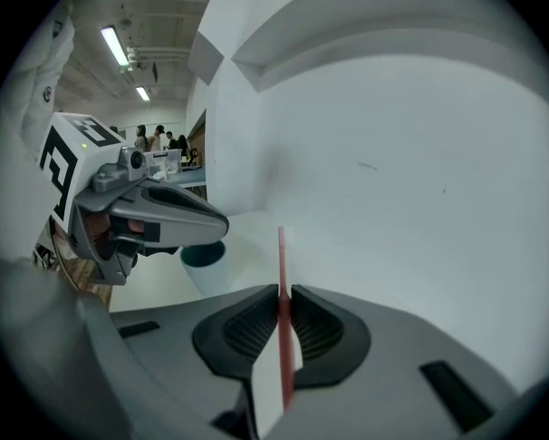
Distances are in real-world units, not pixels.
dist the point at (x=282, y=129) to the point at (x=238, y=239): 421 mm.
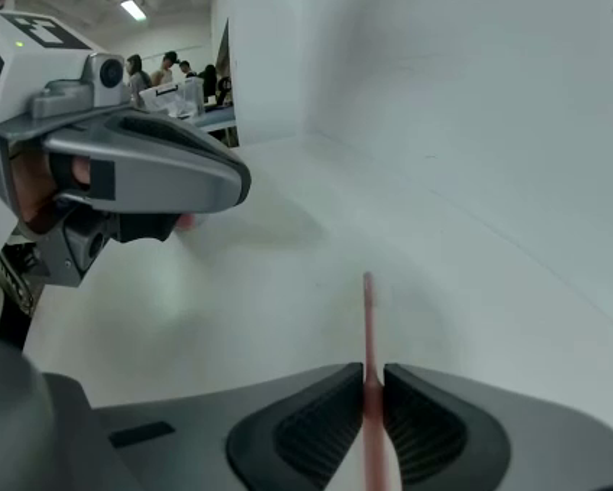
dist the point at (x=350, y=117) to the point at (x=483, y=332): 452 mm.
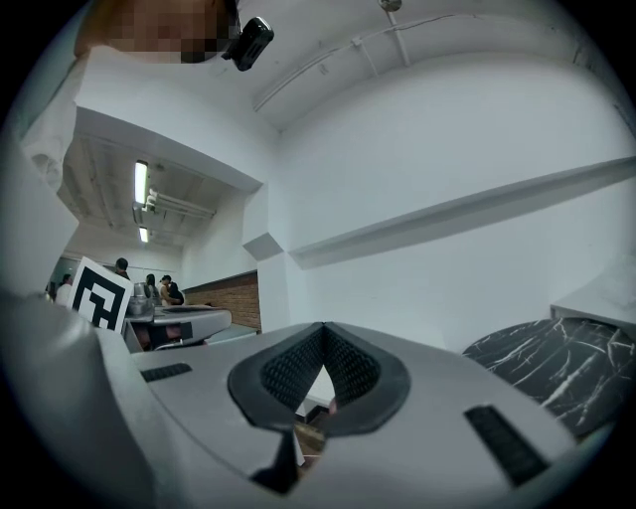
dist the point at (x=280, y=164) to the point at (x=256, y=220): 655 mm.
